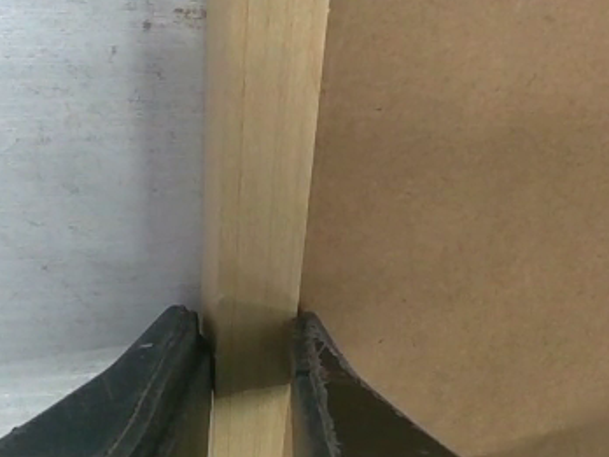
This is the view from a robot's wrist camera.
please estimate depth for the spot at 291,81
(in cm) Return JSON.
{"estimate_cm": 12.2}

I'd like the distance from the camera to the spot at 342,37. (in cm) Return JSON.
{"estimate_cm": 12.7}

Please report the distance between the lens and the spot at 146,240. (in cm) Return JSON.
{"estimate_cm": 13.9}

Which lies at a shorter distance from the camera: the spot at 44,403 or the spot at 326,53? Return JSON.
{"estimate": "spot at 326,53"}

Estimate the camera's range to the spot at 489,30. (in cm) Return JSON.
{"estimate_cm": 13.4}

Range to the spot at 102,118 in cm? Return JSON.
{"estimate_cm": 12.4}

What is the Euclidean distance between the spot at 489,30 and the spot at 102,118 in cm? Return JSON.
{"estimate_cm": 6.8}

